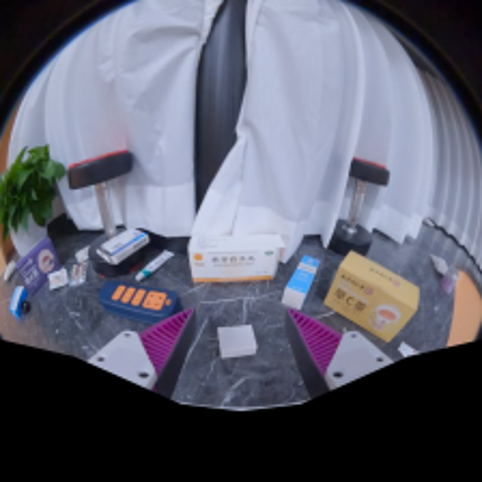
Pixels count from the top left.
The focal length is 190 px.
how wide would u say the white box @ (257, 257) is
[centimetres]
about 8.7 cm
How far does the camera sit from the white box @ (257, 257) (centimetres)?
about 35.9 cm
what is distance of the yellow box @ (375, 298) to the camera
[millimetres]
about 236 mm
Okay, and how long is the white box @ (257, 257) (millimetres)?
about 171 mm
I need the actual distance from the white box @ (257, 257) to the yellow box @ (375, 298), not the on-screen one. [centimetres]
about 23.2 cm
